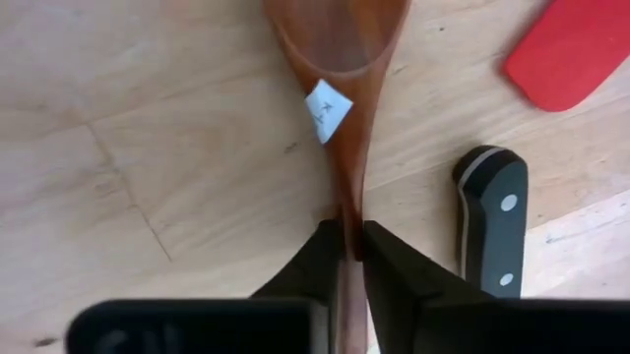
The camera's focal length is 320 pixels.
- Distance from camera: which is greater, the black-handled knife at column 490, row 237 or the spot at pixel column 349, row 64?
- The black-handled knife at column 490, row 237.
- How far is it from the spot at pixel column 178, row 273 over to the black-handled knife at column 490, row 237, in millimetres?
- 91 millimeters.
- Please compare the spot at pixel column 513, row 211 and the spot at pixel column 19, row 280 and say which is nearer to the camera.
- The spot at pixel column 19, row 280.
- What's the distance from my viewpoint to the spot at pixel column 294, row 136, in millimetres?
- 72 millimeters.
